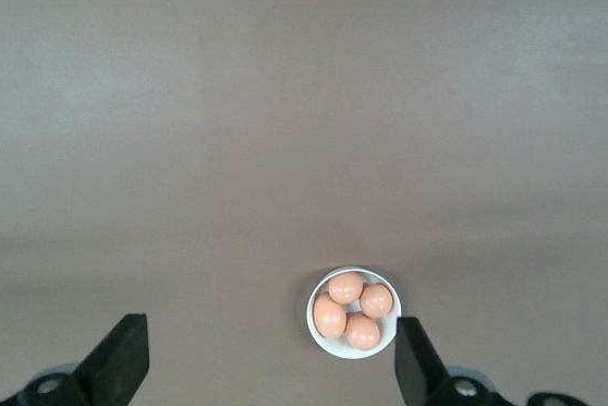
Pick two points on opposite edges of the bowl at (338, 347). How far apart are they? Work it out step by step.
Actual size ≈ 11.5 cm
Opposite edges: (341, 357), (364, 269)
Apparent size = √((364 - 341)² + (357 - 269)²) = 91 px
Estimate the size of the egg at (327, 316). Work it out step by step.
Actual size ≈ 4.9 cm
Opposite edges: (315, 304), (344, 332)
Apparent size = √((344 - 315)² + (332 - 304)²) = 40 px
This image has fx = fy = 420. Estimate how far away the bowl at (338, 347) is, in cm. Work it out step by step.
Depth = focal length × actual size / apparent size = 420 × 11.5 / 91 = 53.1 cm
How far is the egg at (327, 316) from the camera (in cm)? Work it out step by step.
Depth = focal length × actual size / apparent size = 420 × 4.9 / 40 = 51.5 cm
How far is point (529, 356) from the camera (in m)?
0.578
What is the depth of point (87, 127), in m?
0.544
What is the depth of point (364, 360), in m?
0.581
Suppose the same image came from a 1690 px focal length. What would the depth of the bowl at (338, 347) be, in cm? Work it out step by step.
Depth = focal length × actual size / apparent size = 1690 × 11.5 / 91 = 213.6 cm
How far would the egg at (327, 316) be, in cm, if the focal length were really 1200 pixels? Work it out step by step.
Depth = focal length × actual size / apparent size = 1200 × 4.9 / 40 = 147.0 cm
